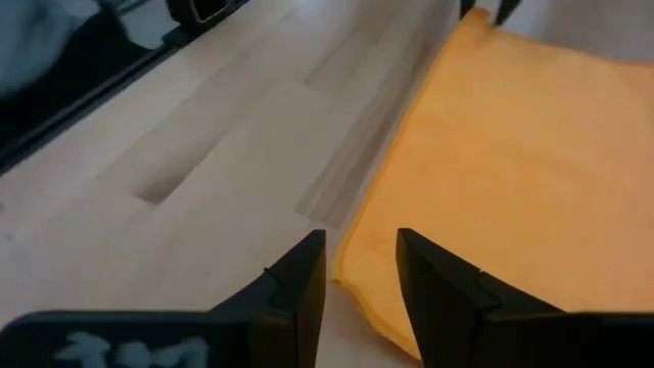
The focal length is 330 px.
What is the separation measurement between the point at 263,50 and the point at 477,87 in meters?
0.176

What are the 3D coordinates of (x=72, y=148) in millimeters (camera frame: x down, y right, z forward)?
(-23, -160, 204)

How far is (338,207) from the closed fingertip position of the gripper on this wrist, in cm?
7.8

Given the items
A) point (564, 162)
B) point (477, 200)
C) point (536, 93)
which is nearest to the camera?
point (477, 200)

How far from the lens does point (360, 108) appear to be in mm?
237

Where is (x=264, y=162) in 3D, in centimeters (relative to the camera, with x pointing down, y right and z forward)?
(-1.4, -3.9, 20.4)

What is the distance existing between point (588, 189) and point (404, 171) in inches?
4.49

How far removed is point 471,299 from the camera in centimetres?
6.2

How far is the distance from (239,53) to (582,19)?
1.126 feet

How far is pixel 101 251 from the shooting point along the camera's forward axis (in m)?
0.165

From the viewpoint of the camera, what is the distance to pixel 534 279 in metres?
0.166

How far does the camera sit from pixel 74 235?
0.558ft

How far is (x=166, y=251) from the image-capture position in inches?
6.56

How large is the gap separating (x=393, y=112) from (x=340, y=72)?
0.059m

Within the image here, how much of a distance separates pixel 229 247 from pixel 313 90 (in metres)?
0.135

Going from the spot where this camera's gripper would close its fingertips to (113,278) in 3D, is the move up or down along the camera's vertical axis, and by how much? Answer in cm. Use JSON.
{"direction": "down", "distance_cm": 2.6}

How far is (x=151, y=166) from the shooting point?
7.83 inches

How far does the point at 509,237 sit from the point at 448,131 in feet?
0.272

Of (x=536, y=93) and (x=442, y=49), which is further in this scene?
(x=442, y=49)

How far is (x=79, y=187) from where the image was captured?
0.615ft

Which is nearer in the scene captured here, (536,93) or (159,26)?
(536,93)

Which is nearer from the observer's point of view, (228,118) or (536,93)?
(228,118)

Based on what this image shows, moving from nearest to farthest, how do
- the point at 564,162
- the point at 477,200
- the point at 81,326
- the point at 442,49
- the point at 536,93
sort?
the point at 81,326
the point at 477,200
the point at 564,162
the point at 536,93
the point at 442,49

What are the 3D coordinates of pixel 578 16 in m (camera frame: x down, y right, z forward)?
(-0.174, 0.258, 0.338)

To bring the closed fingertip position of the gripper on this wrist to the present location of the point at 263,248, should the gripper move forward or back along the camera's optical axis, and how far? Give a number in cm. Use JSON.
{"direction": "forward", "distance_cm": 6.1}

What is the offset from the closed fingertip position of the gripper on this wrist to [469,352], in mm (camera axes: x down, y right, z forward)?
(13, 16, -47)

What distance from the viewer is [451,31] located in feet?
1.014
